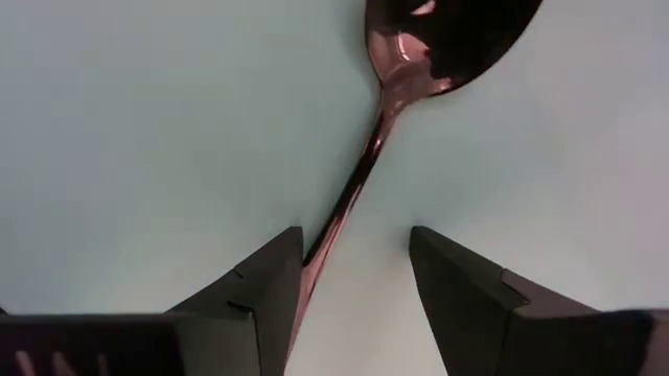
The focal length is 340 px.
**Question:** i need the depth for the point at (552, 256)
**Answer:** The point at (552, 256) appears at a camera distance of 8.9cm.

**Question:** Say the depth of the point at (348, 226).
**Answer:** The range from the camera to the point at (348, 226) is 8.4cm.

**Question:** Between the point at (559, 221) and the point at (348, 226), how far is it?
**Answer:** Measured point to point, the point at (348, 226) and the point at (559, 221) are 5.4cm apart.

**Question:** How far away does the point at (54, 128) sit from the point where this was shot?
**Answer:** The z-distance from the camera to the point at (54, 128) is 7.8cm.

